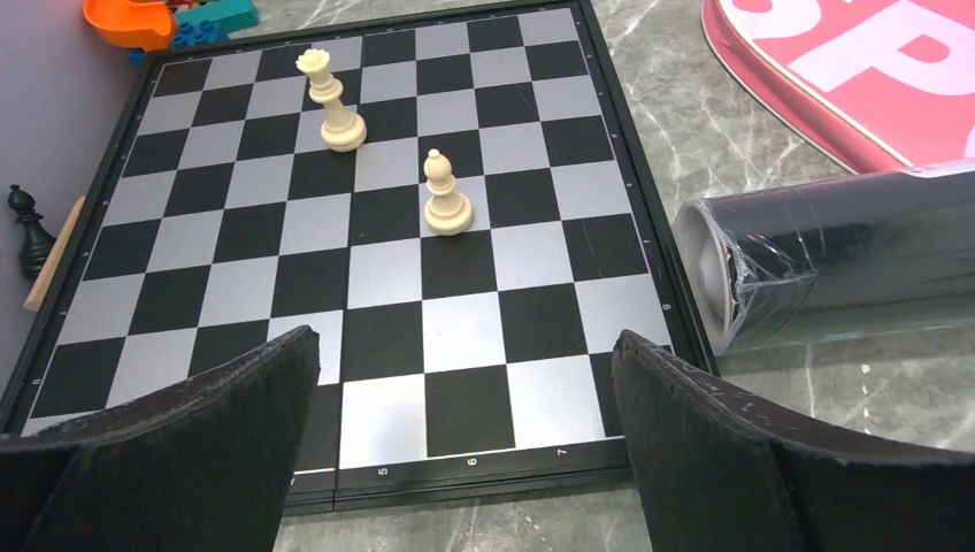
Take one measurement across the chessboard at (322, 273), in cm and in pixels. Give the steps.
Actual size ≈ 31.5 cm
Edges: (39, 313), (667, 225)
Apparent size = sqrt((667 - 39)^2 + (313 - 225)^2) = 634 px
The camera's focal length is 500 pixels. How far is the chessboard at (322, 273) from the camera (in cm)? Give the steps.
Depth = focal length * actual size / apparent size = 500 * 31.5 / 634 = 24.8 cm
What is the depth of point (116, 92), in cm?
37.8
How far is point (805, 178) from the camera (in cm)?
27.5
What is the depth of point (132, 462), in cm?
7.1
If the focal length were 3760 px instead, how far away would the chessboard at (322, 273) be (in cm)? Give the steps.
Depth = focal length * actual size / apparent size = 3760 * 31.5 / 634 = 186.8 cm
